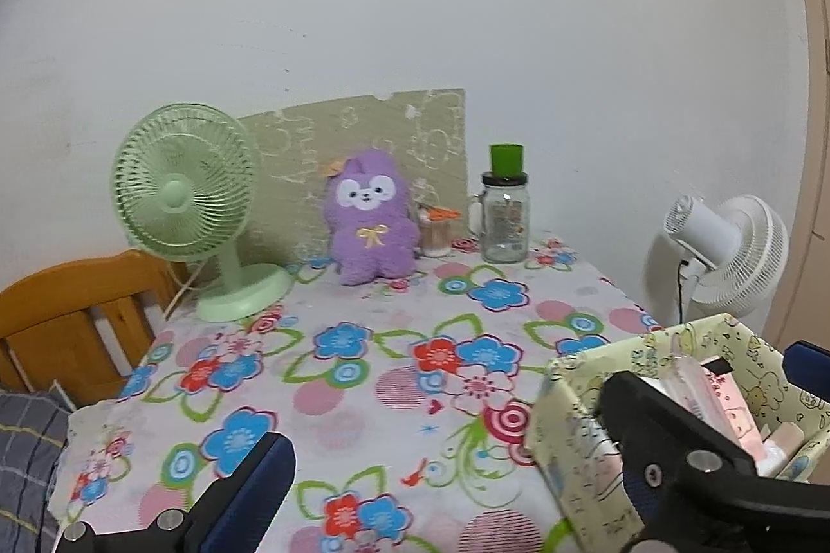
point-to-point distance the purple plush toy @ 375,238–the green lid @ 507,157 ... 23.1 cm
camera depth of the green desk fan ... 36.6 cm
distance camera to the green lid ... 54.8 cm
